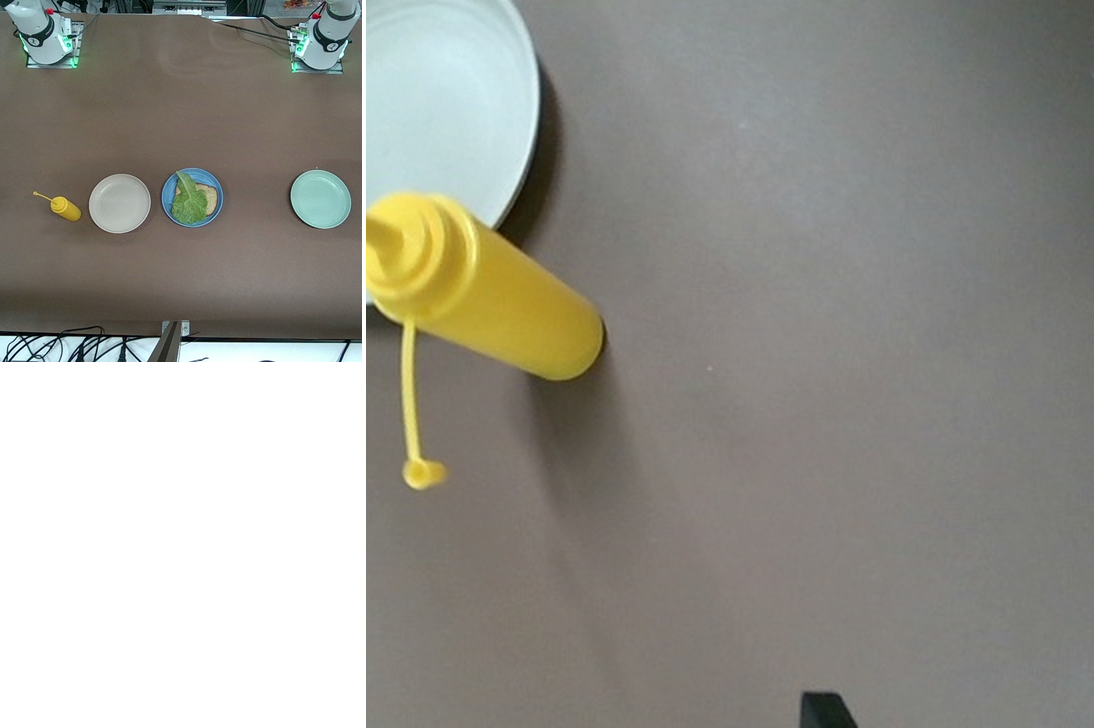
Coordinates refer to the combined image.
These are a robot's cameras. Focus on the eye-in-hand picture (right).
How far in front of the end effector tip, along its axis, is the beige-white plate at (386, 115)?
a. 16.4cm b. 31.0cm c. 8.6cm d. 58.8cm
b
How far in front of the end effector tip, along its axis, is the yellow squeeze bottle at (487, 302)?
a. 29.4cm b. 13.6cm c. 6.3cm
b
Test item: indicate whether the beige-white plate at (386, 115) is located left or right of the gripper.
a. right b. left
b
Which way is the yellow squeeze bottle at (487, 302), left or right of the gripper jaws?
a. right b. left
b
